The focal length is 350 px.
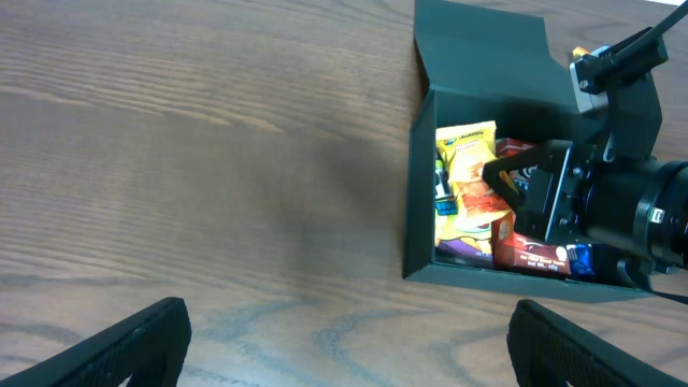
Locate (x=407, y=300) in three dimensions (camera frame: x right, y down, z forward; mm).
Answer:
(60, 105, 346)

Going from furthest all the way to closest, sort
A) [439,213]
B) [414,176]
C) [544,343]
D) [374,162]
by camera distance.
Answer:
1. [374,162]
2. [414,176]
3. [439,213]
4. [544,343]

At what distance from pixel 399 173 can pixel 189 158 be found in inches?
9.16

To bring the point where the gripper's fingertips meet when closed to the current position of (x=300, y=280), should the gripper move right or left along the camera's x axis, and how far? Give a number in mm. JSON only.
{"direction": "left", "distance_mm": 45}

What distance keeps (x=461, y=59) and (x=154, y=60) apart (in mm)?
377

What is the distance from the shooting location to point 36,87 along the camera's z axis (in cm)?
39.5

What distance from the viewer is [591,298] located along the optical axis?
1.100 ft

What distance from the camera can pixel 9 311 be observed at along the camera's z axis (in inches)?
12.10

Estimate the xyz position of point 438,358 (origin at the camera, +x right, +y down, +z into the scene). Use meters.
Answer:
(0.086, 0.155, 0.328)

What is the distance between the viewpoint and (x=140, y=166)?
0.371 m

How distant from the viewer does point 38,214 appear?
1.120ft

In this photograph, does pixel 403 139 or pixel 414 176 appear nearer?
pixel 414 176

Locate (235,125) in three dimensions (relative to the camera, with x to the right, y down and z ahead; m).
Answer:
(-0.128, -0.080, 0.402)

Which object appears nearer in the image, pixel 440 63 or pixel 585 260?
pixel 585 260

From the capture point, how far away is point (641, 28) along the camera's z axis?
21.45 inches

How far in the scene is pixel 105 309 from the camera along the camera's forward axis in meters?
0.315

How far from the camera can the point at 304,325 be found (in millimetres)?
327

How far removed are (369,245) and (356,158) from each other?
0.102m

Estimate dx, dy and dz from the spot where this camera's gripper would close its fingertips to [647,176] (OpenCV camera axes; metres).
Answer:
(0.173, -0.044, 0.102)

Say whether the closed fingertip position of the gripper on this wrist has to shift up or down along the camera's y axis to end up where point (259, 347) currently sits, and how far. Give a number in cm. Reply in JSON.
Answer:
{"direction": "down", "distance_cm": 10.6}

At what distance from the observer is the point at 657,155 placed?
1.472 feet

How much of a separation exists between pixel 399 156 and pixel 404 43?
179 mm

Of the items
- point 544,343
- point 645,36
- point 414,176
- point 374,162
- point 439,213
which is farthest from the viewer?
point 374,162

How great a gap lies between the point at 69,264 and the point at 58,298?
3.0cm

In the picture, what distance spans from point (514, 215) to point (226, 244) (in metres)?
0.284

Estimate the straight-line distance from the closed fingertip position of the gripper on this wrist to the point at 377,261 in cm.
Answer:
26.7

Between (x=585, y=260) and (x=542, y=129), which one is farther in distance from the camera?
(x=542, y=129)
